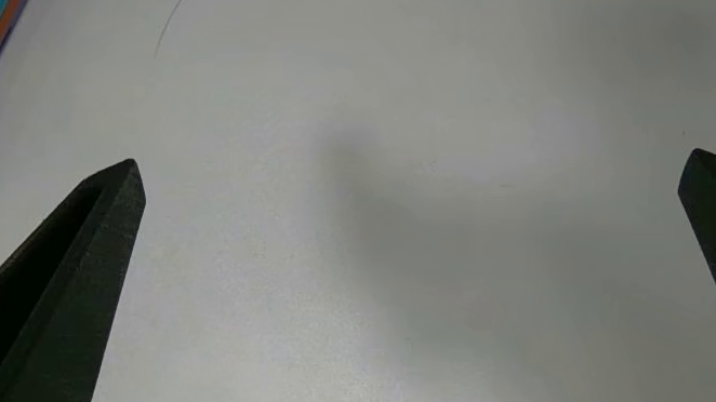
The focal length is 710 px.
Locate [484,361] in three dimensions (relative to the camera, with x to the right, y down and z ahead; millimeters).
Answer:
(36, 46, 203)

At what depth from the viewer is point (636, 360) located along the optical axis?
0.645 ft

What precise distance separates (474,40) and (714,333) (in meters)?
0.11

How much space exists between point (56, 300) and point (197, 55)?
15.0 cm

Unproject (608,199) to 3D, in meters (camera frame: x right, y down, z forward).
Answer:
(0.072, 0.000, 0.202)

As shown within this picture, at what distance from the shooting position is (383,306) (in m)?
0.21

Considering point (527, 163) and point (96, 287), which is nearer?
point (96, 287)

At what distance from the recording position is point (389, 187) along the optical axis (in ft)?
0.69

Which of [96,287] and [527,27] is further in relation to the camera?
[527,27]

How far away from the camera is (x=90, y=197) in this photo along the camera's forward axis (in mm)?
109

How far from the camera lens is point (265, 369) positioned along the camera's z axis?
212mm

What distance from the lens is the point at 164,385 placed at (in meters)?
0.22

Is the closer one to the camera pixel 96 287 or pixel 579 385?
pixel 96 287

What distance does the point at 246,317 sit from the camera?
21.5 cm

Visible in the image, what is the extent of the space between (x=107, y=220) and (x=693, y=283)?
6.34 inches

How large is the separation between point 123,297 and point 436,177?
0.343 feet

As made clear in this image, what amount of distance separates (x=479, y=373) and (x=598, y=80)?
0.09 metres

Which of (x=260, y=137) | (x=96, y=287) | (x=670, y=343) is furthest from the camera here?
(x=260, y=137)

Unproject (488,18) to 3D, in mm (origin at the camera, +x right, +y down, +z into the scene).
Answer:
(39, -54, 211)

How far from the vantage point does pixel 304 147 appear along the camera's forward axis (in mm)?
216

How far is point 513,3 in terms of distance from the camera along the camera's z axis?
0.21 m

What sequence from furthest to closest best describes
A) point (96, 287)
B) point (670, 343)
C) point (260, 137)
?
point (260, 137) → point (670, 343) → point (96, 287)

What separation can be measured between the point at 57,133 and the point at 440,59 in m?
0.13
